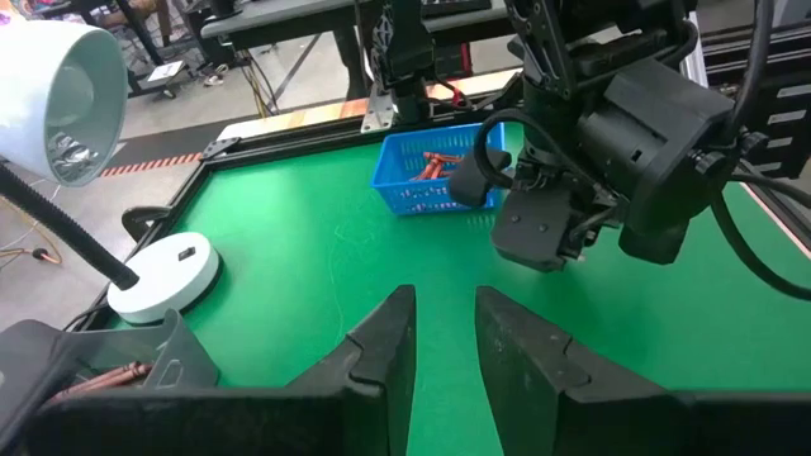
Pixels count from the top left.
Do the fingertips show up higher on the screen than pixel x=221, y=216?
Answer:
no
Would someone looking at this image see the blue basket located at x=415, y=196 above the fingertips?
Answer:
yes
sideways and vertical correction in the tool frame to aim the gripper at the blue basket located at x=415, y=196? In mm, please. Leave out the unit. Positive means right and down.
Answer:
[-5, 69]
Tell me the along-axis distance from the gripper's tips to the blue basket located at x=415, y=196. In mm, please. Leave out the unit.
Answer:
364
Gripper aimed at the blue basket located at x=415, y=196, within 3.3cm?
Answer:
no
